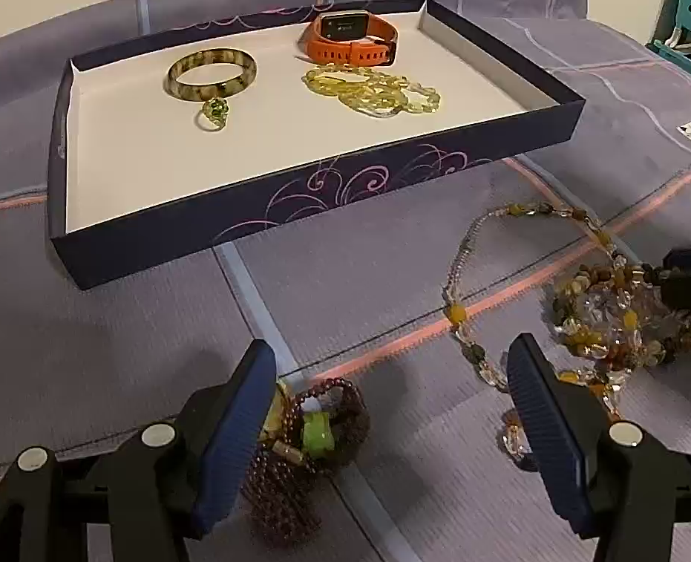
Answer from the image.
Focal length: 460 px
Out of the surface at (x=361, y=223) and the surface at (x=546, y=429), which one is the farther away? The surface at (x=361, y=223).
Out of the surface at (x=586, y=319) and the surface at (x=666, y=103), which one is the farther away? The surface at (x=666, y=103).
Out of the surface at (x=603, y=390) and the surface at (x=205, y=18), which one is the farther away? The surface at (x=205, y=18).
Range to the surface at (x=346, y=416)? Roughly 15.0 centimeters.
Not the pixel distance, the real one: how far is the surface at (x=546, y=429) from the surface at (x=666, y=103)? Roughly 39.2 centimeters.
